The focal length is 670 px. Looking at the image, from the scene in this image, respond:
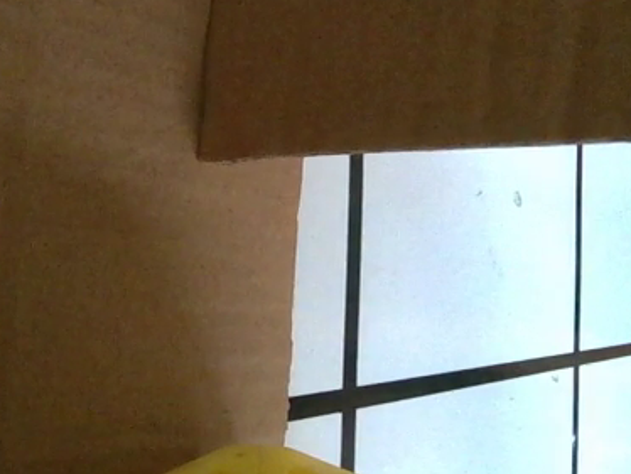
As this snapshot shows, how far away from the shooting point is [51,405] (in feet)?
0.25

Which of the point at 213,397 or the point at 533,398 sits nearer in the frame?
the point at 213,397

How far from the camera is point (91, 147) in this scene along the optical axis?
0.08 metres

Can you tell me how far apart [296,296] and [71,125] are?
46 mm

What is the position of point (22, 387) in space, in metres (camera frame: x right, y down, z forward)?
(-0.034, 0.017, 0.074)

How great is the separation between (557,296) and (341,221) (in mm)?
91

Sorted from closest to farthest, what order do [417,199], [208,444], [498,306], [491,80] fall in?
1. [491,80]
2. [208,444]
3. [417,199]
4. [498,306]

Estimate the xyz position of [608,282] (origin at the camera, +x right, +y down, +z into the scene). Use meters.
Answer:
(0.088, 0.014, 0.211)

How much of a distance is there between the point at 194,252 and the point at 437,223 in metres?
0.06

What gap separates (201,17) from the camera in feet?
0.31

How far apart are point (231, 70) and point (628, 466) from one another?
197 millimetres

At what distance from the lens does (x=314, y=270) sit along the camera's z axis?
112 mm

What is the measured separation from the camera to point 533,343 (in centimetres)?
17.4

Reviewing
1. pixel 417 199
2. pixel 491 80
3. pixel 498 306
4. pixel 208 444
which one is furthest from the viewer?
pixel 498 306

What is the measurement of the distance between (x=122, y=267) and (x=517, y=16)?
5.4 centimetres

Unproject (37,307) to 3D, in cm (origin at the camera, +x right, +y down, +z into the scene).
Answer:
(-3.2, 0.8, 7.5)

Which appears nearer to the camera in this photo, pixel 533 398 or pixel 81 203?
pixel 81 203

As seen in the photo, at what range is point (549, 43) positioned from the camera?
0.07m

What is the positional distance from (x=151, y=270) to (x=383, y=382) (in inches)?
2.24

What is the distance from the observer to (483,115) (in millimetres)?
70

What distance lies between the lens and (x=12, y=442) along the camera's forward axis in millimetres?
73

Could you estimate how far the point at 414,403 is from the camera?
0.440ft
